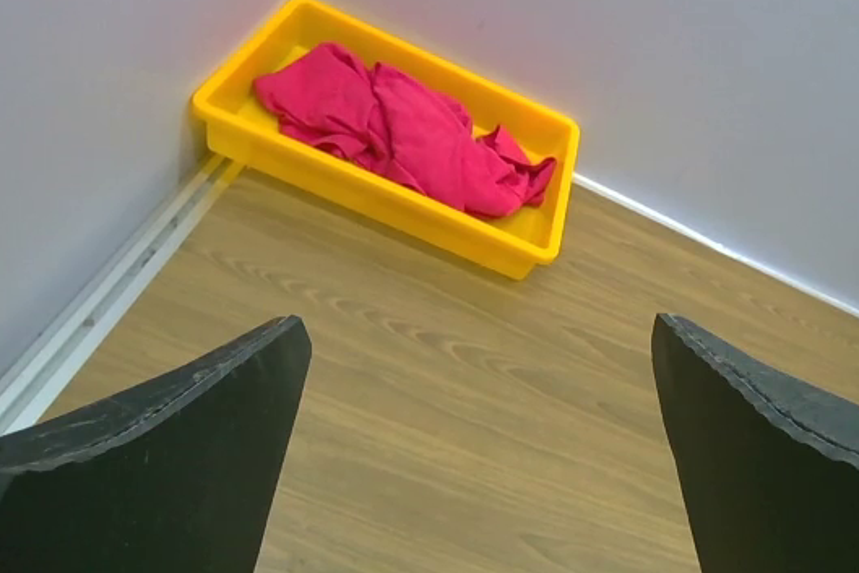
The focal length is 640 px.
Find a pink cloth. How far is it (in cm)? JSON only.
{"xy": [375, 119], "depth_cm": 68.3}
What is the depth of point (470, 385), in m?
0.571
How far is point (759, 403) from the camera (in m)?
0.091
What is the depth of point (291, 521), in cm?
44.6
